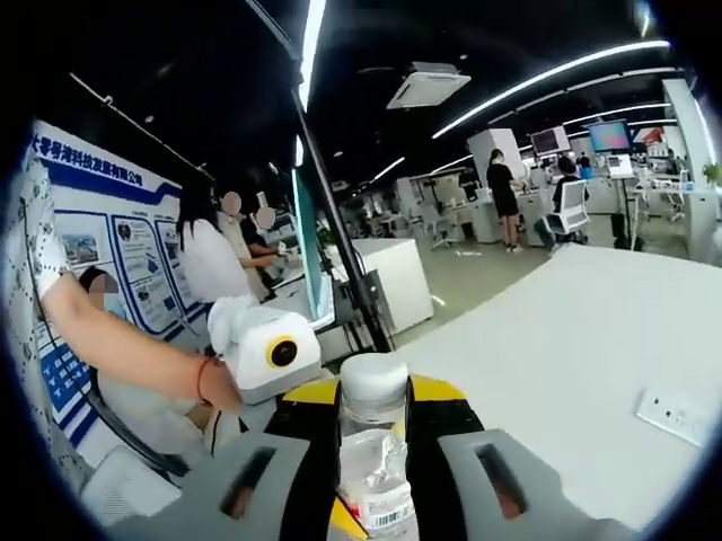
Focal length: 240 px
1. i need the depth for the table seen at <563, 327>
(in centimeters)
Approx. 33.8 cm
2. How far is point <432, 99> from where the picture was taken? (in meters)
Approx. 2.672 m
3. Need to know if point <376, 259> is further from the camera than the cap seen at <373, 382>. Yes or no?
Yes
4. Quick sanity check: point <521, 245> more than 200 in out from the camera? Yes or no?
No
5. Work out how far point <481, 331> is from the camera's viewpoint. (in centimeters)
Approx. 44.9 cm
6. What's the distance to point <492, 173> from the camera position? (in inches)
Approx. 114.9 in
